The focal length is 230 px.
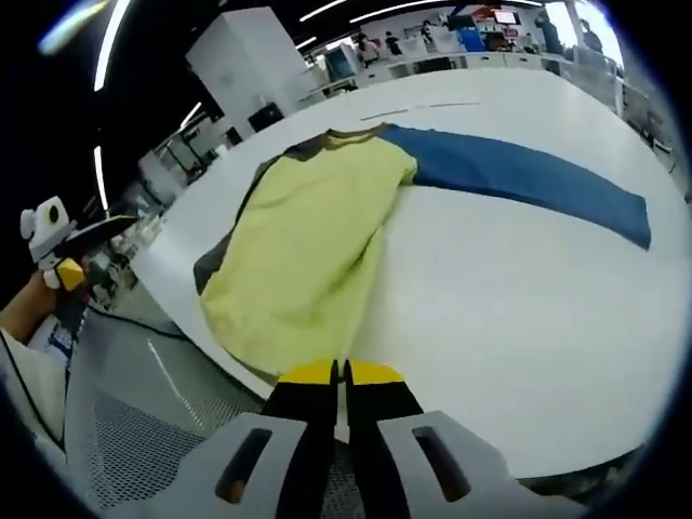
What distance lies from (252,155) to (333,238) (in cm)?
79.6

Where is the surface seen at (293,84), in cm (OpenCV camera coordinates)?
(-64.8, -238.6, 239.7)

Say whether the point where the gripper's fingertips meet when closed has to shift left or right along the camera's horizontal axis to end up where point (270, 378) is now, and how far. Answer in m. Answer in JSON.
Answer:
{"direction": "left", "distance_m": 0.069}

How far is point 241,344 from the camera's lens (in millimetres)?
197

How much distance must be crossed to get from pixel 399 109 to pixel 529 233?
451 mm

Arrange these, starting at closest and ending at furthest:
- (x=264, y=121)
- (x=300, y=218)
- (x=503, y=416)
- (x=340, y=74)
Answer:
(x=503, y=416) → (x=300, y=218) → (x=340, y=74) → (x=264, y=121)

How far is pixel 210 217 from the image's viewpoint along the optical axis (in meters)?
0.527

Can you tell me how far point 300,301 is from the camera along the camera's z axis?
190 mm

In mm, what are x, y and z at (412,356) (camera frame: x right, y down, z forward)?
(46, 62, 133)

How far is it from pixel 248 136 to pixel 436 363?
12.163ft

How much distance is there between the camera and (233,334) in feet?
0.688

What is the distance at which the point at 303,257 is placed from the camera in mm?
227

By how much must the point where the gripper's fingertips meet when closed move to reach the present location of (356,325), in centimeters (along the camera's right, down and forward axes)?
(-0.1, -0.9, 2.9)

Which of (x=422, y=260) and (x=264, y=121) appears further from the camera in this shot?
(x=264, y=121)

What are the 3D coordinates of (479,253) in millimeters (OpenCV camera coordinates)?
(107, -5, 155)

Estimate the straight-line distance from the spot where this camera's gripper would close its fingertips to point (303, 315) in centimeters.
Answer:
6.9

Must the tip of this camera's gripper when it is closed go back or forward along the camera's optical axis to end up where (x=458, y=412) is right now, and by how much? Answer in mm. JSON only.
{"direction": "back", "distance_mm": 31}

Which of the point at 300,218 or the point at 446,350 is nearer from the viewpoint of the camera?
the point at 446,350

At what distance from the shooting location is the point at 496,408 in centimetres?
8.7

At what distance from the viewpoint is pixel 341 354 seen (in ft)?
0.482

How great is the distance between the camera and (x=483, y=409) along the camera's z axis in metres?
0.090

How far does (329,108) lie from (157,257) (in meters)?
0.876

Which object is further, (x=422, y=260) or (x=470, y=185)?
(x=470, y=185)

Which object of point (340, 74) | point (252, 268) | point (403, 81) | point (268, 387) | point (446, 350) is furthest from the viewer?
point (340, 74)

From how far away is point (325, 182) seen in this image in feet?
1.071

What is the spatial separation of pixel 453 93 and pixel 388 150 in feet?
1.164

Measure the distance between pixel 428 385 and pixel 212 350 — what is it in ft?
0.737
